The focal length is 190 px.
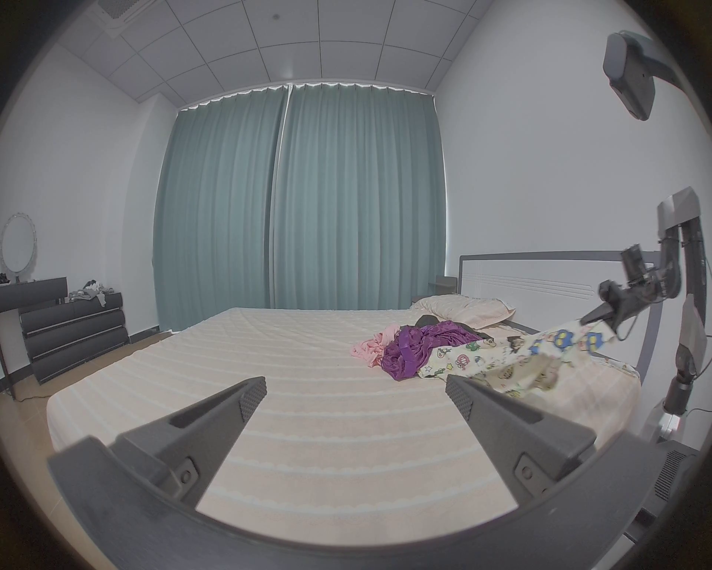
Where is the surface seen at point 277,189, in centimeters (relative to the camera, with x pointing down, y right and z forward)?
(-91.5, -74.5, 166.3)

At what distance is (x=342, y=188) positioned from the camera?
1.737 meters

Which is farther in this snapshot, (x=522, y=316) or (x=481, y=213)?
(x=481, y=213)

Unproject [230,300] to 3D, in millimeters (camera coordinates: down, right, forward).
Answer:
(170, -1288, 1774)

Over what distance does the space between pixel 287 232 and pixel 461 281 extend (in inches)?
65.26

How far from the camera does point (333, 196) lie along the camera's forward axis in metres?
1.737

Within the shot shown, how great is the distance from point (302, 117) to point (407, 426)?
100.21 inches

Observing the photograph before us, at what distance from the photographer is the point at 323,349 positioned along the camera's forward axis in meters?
0.780

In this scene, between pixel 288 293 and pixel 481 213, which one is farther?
pixel 288 293

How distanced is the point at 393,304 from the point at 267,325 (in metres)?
1.225

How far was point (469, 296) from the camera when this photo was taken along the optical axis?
56.61 inches

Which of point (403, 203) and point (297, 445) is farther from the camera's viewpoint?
point (403, 203)

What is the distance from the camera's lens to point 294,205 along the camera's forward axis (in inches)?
67.71

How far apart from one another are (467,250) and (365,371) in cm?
142.7

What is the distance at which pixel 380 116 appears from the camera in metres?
1.678

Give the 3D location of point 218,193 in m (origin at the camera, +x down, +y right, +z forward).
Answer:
(-0.949, -1.430, 1.638)

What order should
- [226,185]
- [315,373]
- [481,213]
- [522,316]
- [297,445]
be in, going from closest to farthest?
[297,445], [315,373], [522,316], [481,213], [226,185]

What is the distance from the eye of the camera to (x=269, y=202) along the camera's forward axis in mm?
1696

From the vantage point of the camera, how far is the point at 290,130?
1.617 meters

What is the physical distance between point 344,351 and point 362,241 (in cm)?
124.9

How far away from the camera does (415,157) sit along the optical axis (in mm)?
1756

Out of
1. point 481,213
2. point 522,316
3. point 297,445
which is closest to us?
point 297,445

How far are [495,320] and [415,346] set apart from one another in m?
0.700
